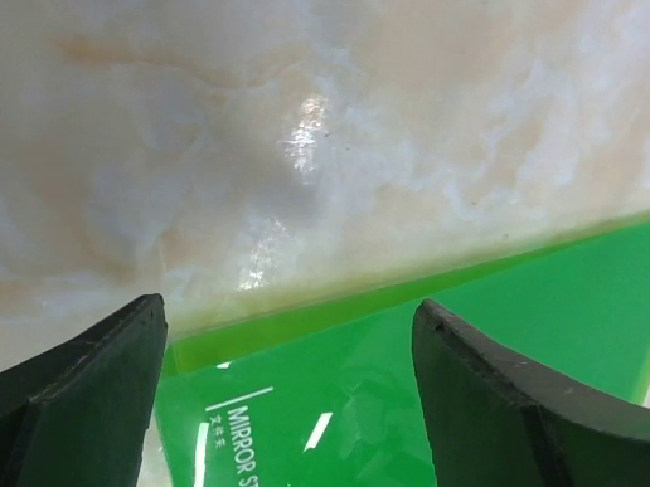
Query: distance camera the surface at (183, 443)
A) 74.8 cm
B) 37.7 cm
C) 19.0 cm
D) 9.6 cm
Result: C)
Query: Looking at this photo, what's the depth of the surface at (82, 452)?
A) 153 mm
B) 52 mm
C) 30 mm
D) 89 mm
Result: D)
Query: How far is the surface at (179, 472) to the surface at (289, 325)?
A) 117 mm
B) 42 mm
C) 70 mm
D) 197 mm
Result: C)
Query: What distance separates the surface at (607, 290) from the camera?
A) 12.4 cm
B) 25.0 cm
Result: B)
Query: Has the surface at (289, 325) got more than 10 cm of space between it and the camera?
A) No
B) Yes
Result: B)
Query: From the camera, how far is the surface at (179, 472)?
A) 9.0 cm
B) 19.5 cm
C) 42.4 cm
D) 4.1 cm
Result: B)
